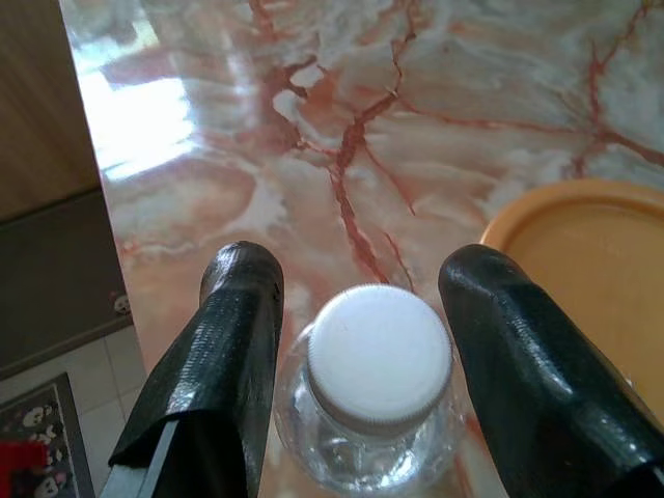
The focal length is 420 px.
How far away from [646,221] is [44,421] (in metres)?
1.12

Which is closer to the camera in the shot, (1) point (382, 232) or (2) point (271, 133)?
(1) point (382, 232)

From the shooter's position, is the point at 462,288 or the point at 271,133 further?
the point at 271,133

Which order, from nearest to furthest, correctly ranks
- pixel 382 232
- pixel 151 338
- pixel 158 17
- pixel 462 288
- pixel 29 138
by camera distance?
pixel 462 288 → pixel 151 338 → pixel 382 232 → pixel 158 17 → pixel 29 138

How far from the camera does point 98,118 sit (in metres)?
0.31

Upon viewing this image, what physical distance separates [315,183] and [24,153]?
1083mm

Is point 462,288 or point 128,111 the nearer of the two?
point 462,288

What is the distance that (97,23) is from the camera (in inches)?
15.13

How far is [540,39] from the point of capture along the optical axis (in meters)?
0.36

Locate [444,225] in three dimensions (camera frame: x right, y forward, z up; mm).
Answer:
(64, 249, 13)

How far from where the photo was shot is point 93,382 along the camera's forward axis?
941 millimetres

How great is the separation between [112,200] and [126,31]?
8.08 inches

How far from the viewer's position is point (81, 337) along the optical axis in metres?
0.99

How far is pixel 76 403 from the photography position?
917 millimetres

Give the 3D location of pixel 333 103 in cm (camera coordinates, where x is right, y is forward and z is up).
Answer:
(-0.2, 31.3, 10.7)

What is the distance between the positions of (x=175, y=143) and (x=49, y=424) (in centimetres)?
91.3

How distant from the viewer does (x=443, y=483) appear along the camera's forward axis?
175 mm

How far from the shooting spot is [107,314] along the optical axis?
3.356 ft

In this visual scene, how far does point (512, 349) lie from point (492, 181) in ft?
0.73

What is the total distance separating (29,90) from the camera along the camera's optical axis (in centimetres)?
91.6

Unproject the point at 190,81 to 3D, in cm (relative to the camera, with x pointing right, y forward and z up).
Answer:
(-11.6, 33.0, 13.1)

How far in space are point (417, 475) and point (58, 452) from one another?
102.8 cm

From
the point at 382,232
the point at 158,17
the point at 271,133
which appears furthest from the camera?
the point at 158,17
